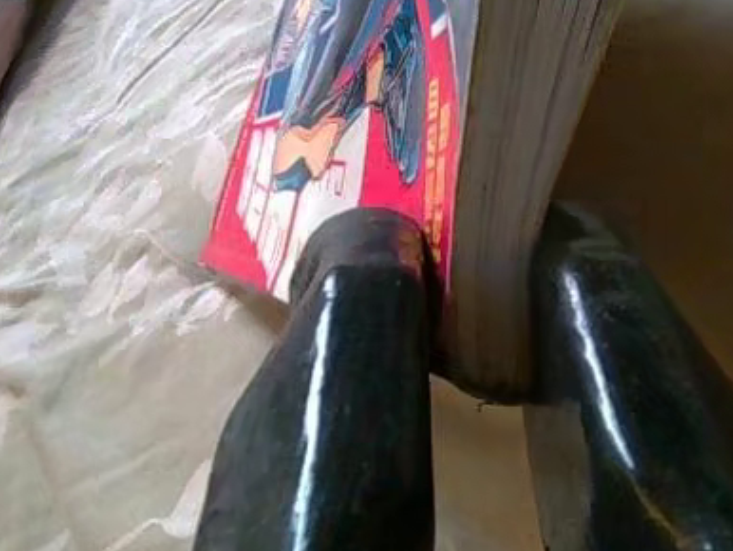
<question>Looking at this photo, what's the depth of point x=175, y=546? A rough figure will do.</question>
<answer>195 millimetres</answer>
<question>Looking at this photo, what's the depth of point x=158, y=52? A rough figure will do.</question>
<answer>392 millimetres</answer>
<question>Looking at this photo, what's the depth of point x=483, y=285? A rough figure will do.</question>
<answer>78 millimetres</answer>
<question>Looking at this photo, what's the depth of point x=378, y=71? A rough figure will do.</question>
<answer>145 millimetres</answer>
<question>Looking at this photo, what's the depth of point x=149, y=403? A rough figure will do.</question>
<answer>232 millimetres</answer>
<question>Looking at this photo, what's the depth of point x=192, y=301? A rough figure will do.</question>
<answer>245 millimetres</answer>
